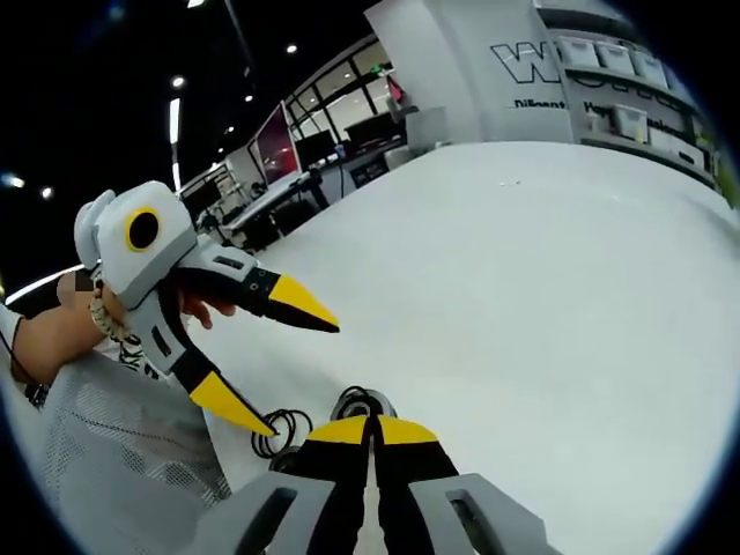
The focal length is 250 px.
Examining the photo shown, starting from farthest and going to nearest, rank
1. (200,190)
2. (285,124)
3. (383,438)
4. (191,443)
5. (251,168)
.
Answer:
(251,168), (200,190), (285,124), (191,443), (383,438)

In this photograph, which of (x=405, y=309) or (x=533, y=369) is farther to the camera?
(x=405, y=309)

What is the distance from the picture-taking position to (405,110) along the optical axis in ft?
6.239

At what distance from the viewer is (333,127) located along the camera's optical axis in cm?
329.1

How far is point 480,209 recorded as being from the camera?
0.332 m

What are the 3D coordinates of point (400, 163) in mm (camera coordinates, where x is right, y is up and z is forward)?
(245, 1160, 1938)

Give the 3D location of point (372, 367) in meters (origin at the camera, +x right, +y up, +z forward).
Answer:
(0.000, -0.057, 0.189)

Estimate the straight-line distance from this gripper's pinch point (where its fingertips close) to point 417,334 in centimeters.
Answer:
8.4

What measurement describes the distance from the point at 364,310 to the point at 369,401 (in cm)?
11.5

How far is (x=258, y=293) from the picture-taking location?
13.9cm

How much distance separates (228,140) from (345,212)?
4.959m

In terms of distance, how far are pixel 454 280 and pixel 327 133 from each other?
8.939 feet

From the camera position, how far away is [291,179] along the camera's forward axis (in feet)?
2.075

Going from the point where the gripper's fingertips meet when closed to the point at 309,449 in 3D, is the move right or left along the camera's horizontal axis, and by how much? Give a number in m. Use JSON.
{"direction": "left", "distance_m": 0.026}

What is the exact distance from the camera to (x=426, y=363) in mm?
173

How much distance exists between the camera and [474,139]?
68.21 inches

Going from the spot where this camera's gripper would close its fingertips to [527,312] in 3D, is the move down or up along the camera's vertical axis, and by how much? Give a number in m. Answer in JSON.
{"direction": "up", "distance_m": 0.047}

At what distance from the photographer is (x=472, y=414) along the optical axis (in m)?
0.131

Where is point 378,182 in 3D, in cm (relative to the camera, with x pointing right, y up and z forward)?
(1.8, 35.0, 70.4)

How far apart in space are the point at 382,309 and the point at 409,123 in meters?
2.227

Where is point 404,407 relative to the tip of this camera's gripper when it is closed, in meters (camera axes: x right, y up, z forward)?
(0.017, -0.014, 0.027)

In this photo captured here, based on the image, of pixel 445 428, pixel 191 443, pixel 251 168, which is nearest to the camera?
pixel 445 428

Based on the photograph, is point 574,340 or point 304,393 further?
point 304,393

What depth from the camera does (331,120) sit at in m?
3.231

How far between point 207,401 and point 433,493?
11.5 cm

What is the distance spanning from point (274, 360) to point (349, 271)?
149 mm

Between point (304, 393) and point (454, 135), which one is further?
point (454, 135)
